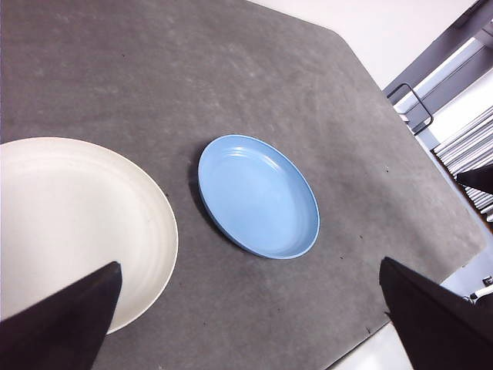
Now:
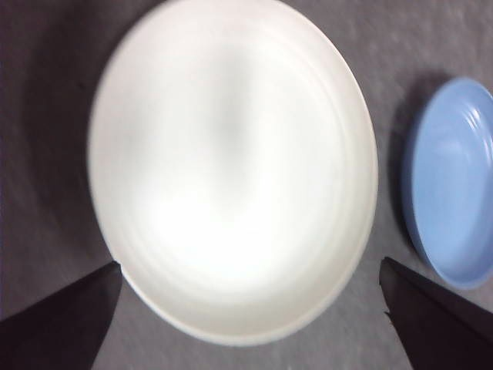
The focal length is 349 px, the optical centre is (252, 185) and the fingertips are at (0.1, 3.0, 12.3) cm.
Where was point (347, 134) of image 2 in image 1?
[144, 193]
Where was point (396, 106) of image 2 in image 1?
[187, 168]
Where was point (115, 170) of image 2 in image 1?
out of view
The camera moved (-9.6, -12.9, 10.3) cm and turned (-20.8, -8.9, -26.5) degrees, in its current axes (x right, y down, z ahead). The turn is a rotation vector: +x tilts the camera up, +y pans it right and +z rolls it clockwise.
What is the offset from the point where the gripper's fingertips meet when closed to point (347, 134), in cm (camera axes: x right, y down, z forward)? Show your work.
In image 1: (144, 193)
Lens distortion: small
Without the rotation = (144, 193) rotated by (20.8, 8.9, 26.5) degrees = (232, 28)
Shift in x = 232 - 347 = -115 px
Pixels from centre = 232 - 252 = -20 px
Depth = (focal length * move right - pixels from centre * move ahead) / shift = (349 * (-9.6) - (-20) * 10.3) / (-115) = (-3350.4 - (-206)) / (-115) = -3144.4 / (-115) = 27.3 cm
Right of the camera = (x - centre x) * depth / focal length = (347 - 252) * 27.3 / 349 = 7.4 cm
Down from the camera = (y - centre y) * depth / focal length = (134 - 185) * 27.3 / 349 = -4.0 cm
From the fingertips = (right, down, depth) - fingertips = (7.4, -4.0, 27.3) - (0.1, 3.0, 12.3) = (7.3, -7.0, 15.0) cm
Between the fingers? no
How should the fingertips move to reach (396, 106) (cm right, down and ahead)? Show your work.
In image 1: (187, 168)
Lens distortion: small
Without the rotation = (187, 168) rotated by (20.8, 8.9, 26.5) degrees = (283, 20)
Shift in x = 283 - 396 = -113 px
Pixels from centre = 283 - 252 = 31 px
Depth = (focal length * move right - pixels from centre * move ahead) / shift = (349 * (-9.6) - 31 * 10.3) / (-113) = (-3350.4 - 319.3) / (-113) = -3669.7 / (-113) = 32.5 cm
Right of the camera = (x - centre x) * depth / focal length = (396 - 252) * 32.5 / 349 = 13.4 cm
Down from the camera = (y - centre y) * depth / focal length = (106 - 185) * 32.5 / 349 = -7.4 cm
From the fingertips = (right, down, depth) - fingertips = (13.4, -7.4, 32.5) - (0.1, 3.0, 12.3) = (13.3, -10.4, 20.2) cm
Between the fingers? no
